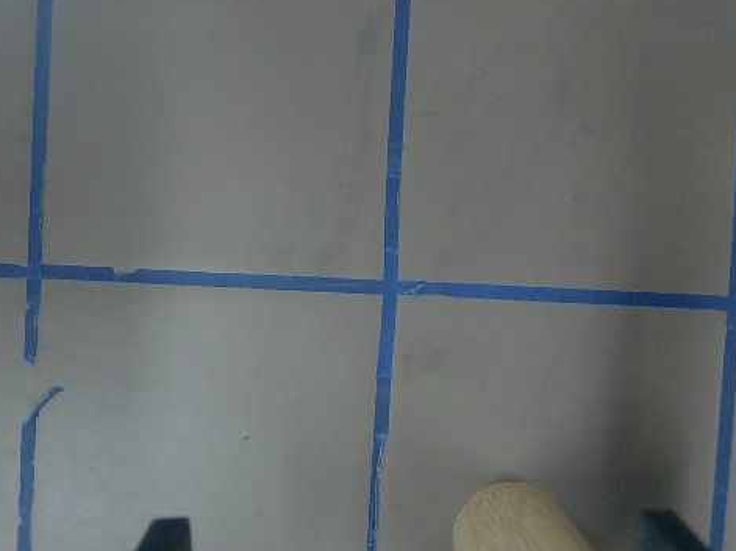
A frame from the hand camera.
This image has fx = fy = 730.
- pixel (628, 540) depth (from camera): 51 cm
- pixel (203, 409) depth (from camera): 50 cm
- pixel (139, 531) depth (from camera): 51 cm
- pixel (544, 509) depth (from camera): 46 cm
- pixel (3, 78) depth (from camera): 49 cm
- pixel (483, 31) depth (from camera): 49 cm
